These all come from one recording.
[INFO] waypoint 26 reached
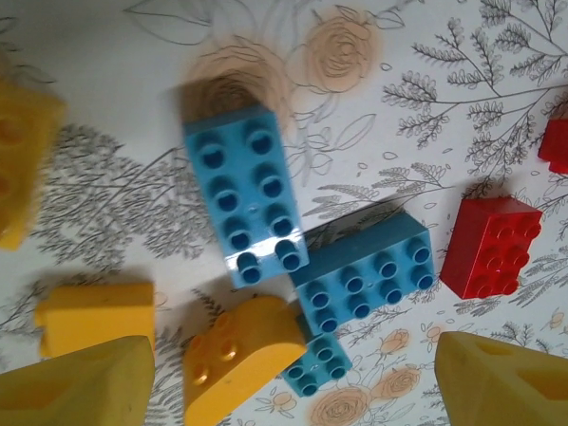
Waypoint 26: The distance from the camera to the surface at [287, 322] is 0.164 m.
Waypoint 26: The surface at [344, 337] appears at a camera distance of 0.202 m.
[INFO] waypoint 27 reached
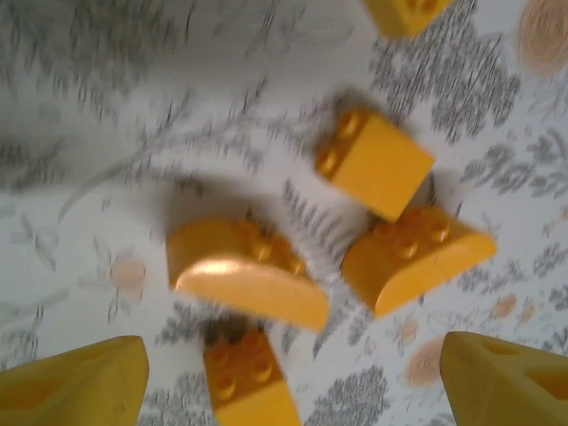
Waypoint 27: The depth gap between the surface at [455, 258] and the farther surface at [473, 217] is 0.039 m.
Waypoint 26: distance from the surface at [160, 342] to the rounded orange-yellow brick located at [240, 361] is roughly 0.047 m
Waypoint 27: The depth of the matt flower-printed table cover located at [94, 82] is 0.117 m.
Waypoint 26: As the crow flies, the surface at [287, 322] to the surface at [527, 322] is 0.179 m.
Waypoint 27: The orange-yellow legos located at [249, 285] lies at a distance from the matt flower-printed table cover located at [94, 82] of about 0.083 m.
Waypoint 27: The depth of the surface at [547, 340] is 0.269 m.
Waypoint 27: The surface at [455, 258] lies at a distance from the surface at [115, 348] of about 0.132 m.
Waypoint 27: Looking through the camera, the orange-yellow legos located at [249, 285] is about 0.127 m away.
